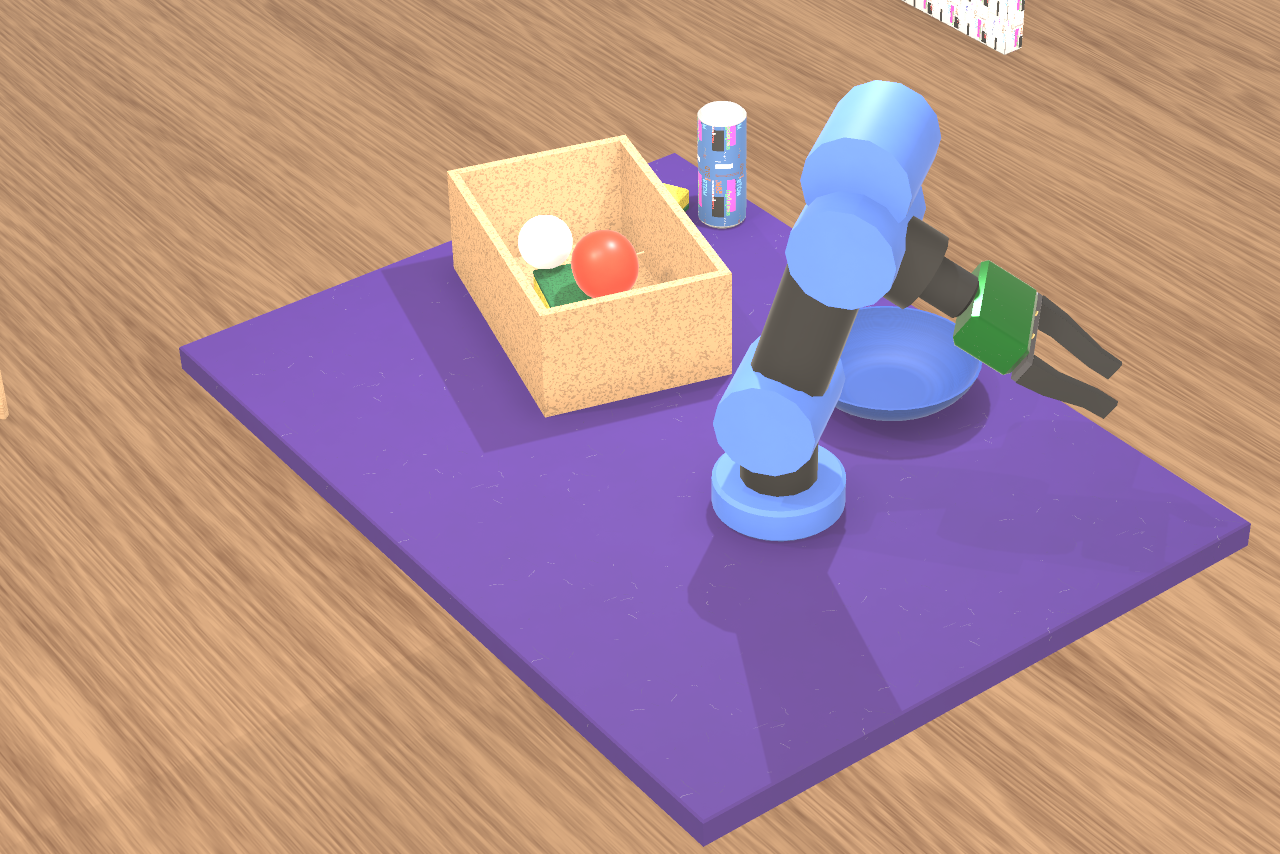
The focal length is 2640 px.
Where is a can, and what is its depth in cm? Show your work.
Location: (722, 164)
Endpoints: (722, 101), (722, 228)
Size in the image = 228 - 101 = 127 px
Actual size: about 14.1 cm
Distance from the camera = focal length * actual size / size in the image = 2640 * 14.1 / 127 = 293.1 cm
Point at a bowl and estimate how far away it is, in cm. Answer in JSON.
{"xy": [903, 365], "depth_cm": 266.3}
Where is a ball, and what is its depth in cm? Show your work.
Location: (545, 242)
Endpoints: (518, 242), (572, 242)
Size in the image = 572 - 518 = 54 px
Actual size: about 5.6 cm
Distance from the camera = focal length * actual size / size in the image = 2640 * 5.6 / 54 = 273.8 cm
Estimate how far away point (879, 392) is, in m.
2.626
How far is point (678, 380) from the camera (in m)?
2.645
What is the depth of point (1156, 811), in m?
3.373
